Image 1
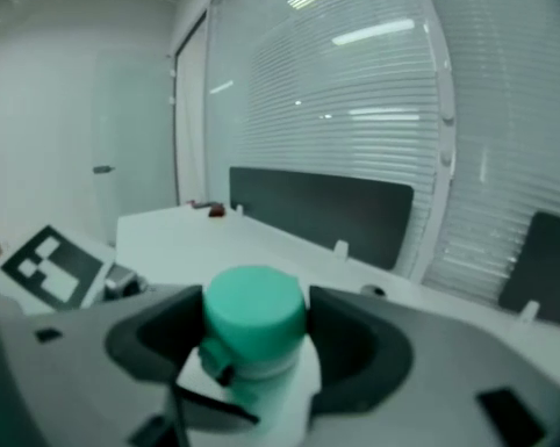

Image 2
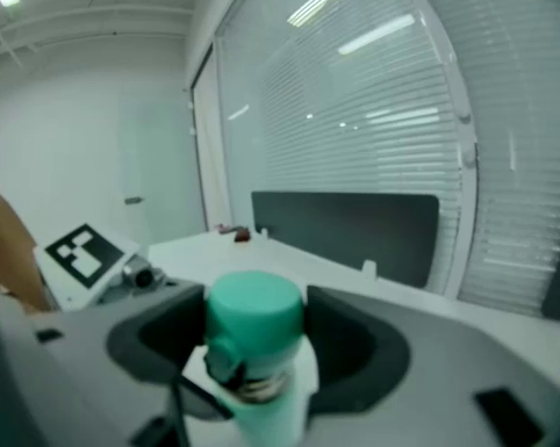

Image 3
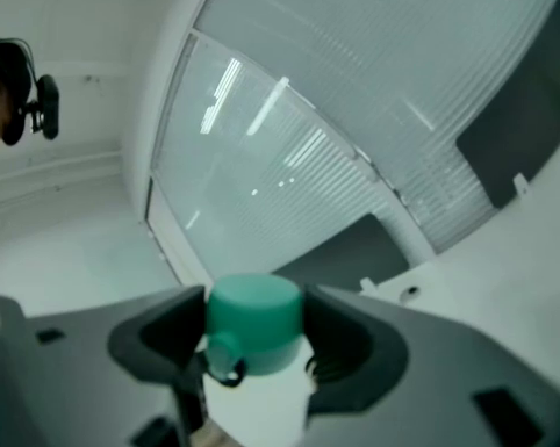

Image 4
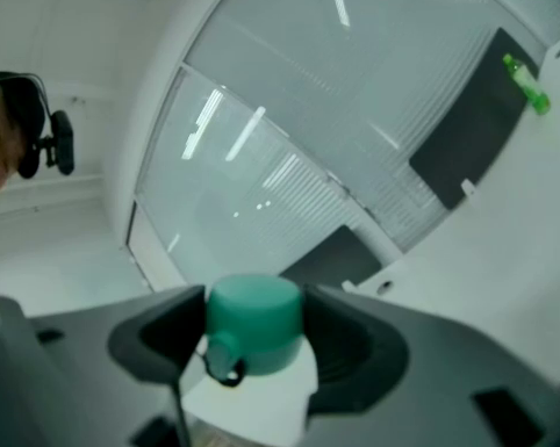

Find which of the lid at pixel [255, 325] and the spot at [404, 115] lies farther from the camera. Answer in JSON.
{"estimate": "spot at [404, 115]"}

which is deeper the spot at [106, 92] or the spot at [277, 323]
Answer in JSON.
{"estimate": "spot at [106, 92]"}

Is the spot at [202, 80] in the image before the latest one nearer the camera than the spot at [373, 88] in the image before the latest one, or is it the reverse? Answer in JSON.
{"estimate": "spot at [373, 88] in the image before the latest one"}

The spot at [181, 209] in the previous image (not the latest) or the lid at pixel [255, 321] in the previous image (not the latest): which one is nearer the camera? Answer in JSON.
{"estimate": "lid at pixel [255, 321] in the previous image (not the latest)"}

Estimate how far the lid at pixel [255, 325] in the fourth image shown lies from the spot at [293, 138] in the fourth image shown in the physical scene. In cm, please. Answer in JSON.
{"estimate_cm": 73}

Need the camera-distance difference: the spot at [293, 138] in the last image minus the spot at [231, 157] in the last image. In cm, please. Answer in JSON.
{"estimate_cm": -14}

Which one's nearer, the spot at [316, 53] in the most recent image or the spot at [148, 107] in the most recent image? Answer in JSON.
{"estimate": "spot at [316, 53] in the most recent image"}

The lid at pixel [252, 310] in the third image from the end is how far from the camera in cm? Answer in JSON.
{"estimate_cm": 8}

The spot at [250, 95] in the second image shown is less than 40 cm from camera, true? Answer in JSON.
{"estimate": false}

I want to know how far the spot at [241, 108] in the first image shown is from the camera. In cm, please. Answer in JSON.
{"estimate_cm": 76}

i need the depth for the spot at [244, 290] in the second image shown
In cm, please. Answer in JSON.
{"estimate_cm": 9}

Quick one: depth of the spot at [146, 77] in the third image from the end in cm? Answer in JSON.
{"estimate_cm": 135}

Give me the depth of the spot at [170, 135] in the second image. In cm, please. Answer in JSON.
{"estimate_cm": 166}

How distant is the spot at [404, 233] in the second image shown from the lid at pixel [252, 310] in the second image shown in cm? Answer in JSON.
{"estimate_cm": 46}

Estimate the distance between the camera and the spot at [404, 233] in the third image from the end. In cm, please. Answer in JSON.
{"estimate_cm": 40}

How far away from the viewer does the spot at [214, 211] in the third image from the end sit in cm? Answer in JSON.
{"estimate_cm": 200}

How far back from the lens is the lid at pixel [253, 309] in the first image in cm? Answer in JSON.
{"estimate_cm": 8}

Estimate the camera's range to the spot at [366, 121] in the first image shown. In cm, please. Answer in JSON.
{"estimate_cm": 44}

